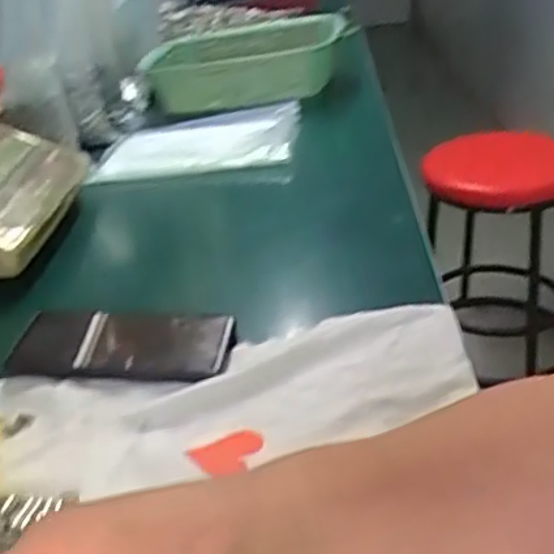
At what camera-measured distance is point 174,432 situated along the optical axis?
0.468 m

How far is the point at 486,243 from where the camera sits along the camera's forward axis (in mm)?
1846

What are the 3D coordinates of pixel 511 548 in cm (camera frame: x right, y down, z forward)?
(10.2, 11.8, 32.5)

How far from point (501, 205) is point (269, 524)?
1.325m

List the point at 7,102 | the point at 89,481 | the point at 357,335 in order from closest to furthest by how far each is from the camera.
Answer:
the point at 89,481 → the point at 357,335 → the point at 7,102

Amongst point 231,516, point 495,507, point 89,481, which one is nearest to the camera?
point 231,516

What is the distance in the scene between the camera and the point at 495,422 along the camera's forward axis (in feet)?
1.143

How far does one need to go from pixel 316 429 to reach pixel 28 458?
0.179 meters

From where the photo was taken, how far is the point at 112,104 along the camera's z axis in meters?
1.094

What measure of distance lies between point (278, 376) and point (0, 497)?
192mm

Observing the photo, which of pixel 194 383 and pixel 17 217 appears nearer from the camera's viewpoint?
pixel 194 383

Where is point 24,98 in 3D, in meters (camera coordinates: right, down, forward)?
(-0.299, -0.211, 0.884)

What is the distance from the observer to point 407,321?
0.559 m

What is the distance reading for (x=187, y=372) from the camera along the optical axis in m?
0.522

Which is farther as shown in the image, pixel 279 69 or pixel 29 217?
pixel 279 69

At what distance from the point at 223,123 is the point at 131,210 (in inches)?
7.57

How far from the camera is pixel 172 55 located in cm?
112.7

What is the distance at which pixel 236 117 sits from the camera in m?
1.030

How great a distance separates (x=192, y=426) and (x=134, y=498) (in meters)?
0.198

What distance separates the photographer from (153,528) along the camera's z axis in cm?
26.0

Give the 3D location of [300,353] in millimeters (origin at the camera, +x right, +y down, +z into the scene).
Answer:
(16, 54, 523)

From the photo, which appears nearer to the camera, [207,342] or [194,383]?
[194,383]

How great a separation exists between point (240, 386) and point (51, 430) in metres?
0.127
